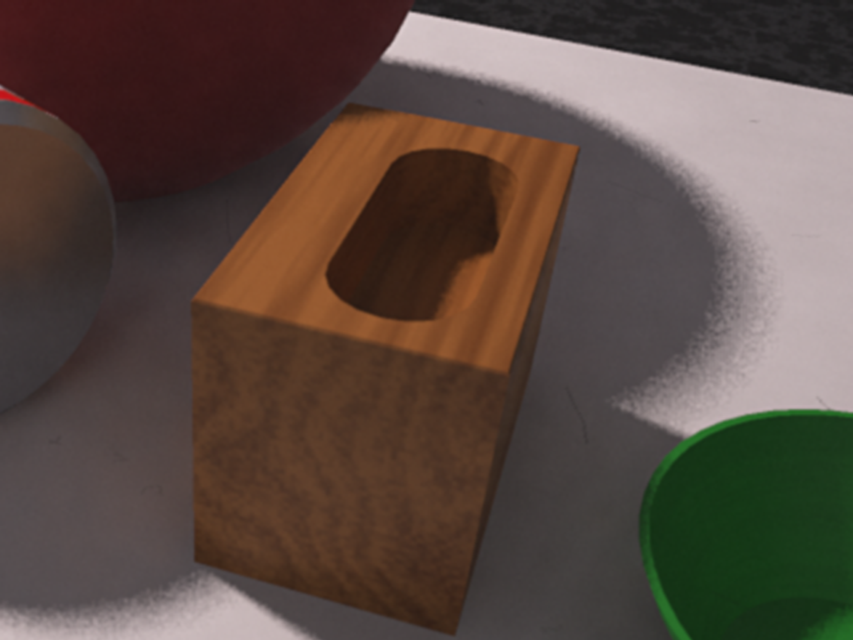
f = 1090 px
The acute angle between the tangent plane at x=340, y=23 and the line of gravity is 11 degrees.
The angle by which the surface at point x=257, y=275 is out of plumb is 90 degrees.
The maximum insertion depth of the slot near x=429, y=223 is 2.1 cm.
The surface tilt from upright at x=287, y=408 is 0 degrees.
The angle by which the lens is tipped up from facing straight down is 57 degrees.
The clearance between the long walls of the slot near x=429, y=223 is 3.0 cm.
